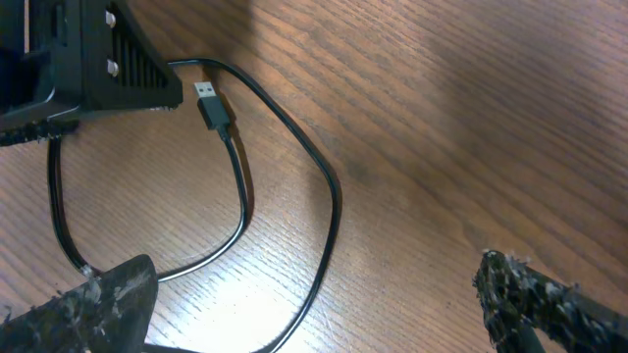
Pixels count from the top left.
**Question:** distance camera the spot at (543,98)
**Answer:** The distance between the camera and the spot at (543,98) comes out to 20.1 centimetres.

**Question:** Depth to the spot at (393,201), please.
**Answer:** From the lens, the spot at (393,201) is about 19.9 centimetres away.

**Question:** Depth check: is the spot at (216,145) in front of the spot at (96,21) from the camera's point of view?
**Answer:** no

